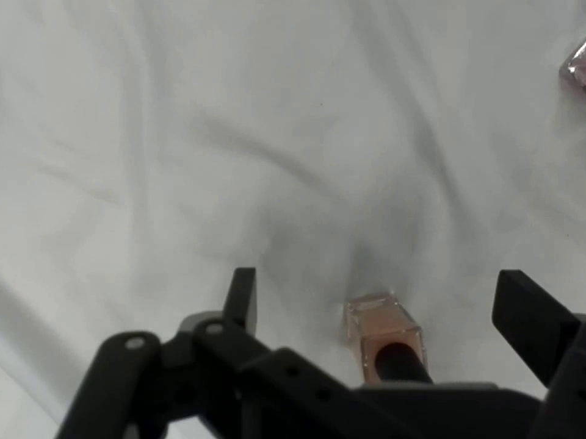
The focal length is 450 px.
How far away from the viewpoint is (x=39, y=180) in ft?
0.69

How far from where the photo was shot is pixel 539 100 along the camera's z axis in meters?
0.21

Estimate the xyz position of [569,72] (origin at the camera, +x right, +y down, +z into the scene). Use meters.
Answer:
(0.130, -0.069, 0.211)

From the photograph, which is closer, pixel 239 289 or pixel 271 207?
pixel 239 289

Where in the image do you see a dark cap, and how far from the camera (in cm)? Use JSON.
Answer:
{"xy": [395, 360], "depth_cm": 17.1}

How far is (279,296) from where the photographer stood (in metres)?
0.23

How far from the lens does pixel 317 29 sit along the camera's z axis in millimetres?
204

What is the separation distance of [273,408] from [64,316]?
17.3 centimetres

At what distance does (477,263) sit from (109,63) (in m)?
0.20

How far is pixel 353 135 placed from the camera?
0.21 m

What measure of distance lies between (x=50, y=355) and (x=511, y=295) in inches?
8.32

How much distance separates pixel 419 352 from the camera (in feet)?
0.59

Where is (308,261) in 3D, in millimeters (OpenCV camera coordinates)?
(8, 21, 222)

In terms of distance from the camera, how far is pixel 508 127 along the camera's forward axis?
8.45 inches

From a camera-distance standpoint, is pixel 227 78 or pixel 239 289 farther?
pixel 227 78

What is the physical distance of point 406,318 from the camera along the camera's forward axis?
19.2 cm

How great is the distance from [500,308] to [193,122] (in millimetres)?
151

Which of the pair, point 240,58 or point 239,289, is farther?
point 240,58
